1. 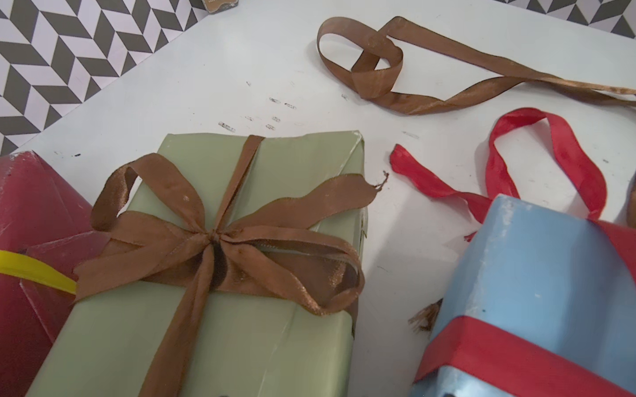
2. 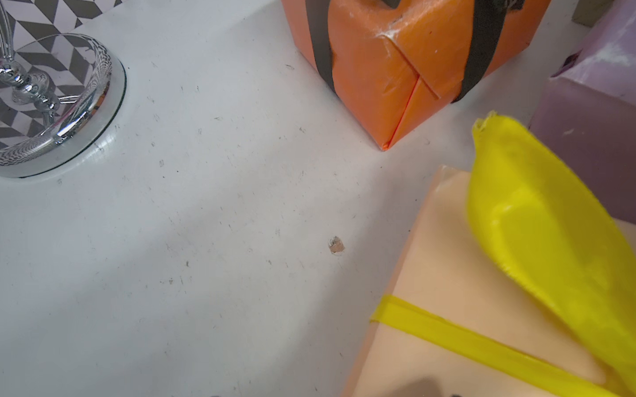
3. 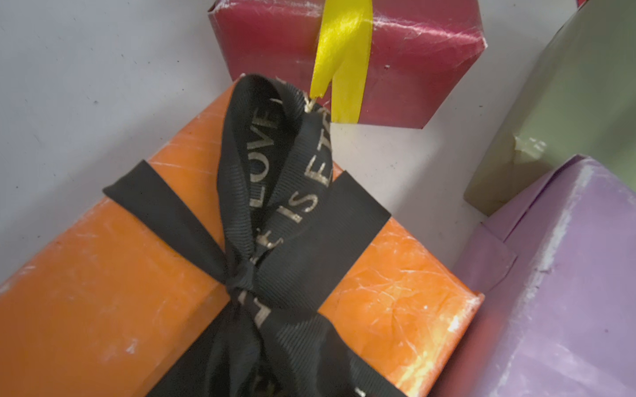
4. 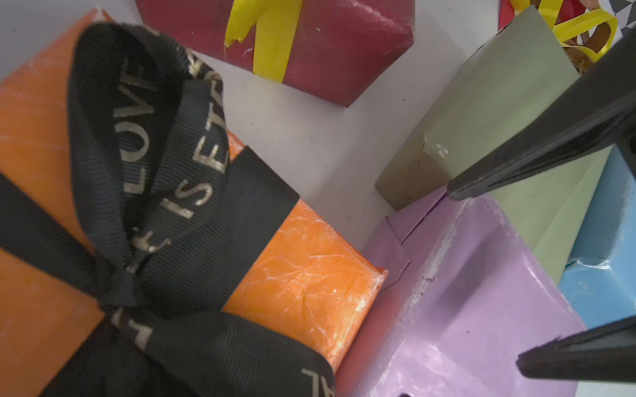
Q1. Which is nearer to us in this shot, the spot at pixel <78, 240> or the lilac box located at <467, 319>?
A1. the spot at pixel <78, 240>

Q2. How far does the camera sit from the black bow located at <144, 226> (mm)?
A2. 86 millimetres

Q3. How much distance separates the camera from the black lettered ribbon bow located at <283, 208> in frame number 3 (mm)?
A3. 100 millimetres

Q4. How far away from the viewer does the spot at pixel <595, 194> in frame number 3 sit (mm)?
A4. 144 millimetres

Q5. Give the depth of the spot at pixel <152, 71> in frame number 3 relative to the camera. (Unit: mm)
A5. 223 millimetres

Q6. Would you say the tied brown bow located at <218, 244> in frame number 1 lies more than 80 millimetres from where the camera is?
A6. yes

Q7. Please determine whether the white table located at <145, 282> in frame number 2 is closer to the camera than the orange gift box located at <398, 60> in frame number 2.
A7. no

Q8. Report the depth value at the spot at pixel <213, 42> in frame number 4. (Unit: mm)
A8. 174 millimetres

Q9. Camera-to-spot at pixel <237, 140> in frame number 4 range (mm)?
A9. 111 millimetres

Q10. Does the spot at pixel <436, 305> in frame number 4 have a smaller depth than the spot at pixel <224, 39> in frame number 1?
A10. yes

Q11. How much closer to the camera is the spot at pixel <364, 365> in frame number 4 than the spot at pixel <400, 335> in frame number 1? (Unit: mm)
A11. 54 millimetres

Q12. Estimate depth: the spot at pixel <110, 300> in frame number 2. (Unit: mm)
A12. 196 millimetres

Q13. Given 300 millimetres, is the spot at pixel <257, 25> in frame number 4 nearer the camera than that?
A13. yes

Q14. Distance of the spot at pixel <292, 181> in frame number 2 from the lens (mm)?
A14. 217 millimetres

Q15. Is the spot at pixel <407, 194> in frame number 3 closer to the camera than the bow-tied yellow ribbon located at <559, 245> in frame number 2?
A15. no

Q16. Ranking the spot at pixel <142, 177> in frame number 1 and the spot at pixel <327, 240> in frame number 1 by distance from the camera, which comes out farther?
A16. the spot at pixel <142, 177> in frame number 1

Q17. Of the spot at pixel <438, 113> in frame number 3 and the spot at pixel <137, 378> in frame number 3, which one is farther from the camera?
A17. the spot at pixel <438, 113> in frame number 3

